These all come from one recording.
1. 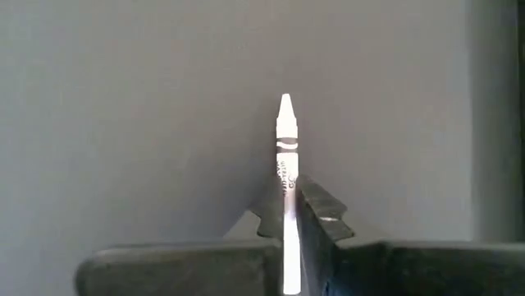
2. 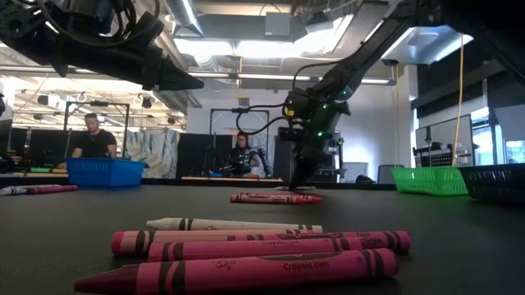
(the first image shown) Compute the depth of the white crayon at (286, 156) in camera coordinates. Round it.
11 cm

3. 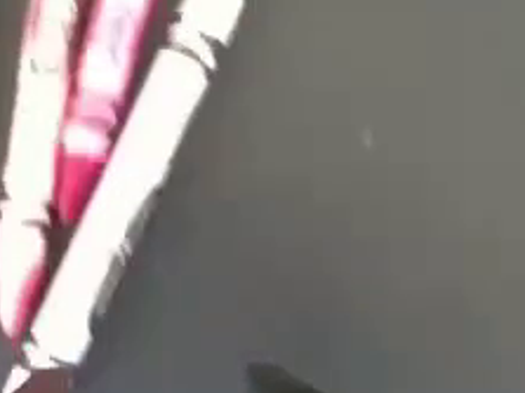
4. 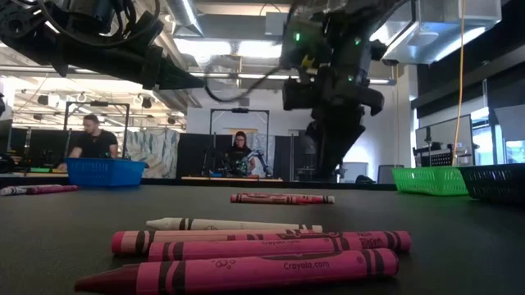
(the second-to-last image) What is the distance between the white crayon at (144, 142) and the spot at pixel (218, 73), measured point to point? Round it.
2 cm

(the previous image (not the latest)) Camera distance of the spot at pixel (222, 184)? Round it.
14 cm

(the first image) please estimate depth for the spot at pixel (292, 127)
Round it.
11 cm

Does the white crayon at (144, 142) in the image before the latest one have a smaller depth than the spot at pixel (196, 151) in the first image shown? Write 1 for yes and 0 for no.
0

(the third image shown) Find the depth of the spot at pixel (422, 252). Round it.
14 cm

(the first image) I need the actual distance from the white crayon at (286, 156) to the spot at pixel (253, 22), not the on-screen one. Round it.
6 cm

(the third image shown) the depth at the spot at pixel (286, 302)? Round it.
14 cm

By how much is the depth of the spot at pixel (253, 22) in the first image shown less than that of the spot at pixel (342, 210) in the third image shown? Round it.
3 cm

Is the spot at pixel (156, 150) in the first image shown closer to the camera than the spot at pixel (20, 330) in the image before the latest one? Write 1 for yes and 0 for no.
1

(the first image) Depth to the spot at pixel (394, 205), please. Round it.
12 cm

